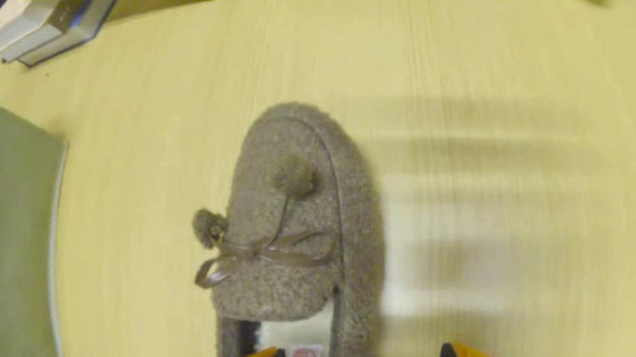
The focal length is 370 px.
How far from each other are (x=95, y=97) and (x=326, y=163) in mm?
327

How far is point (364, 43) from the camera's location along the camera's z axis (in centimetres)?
29.7

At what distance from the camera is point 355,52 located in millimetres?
295

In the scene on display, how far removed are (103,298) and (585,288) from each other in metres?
0.381

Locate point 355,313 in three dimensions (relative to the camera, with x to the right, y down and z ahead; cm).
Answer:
(1.7, 7.1, 16.0)

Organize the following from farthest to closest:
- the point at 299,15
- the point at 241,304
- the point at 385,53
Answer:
the point at 299,15
the point at 385,53
the point at 241,304

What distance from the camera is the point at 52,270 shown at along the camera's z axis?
29.8 centimetres

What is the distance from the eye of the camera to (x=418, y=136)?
10.00 inches

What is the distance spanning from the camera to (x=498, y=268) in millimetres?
208

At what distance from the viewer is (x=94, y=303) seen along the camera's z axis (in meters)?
0.275

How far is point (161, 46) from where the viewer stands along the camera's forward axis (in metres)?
0.359

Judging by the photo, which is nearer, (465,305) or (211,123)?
(465,305)

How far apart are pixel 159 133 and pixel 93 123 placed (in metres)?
0.107

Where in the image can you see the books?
(48, 26)

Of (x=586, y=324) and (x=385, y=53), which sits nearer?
(x=586, y=324)

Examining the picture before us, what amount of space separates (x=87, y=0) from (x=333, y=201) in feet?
1.606

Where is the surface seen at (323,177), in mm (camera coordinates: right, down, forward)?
(2, 0, 183)

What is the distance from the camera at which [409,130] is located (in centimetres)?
25.7
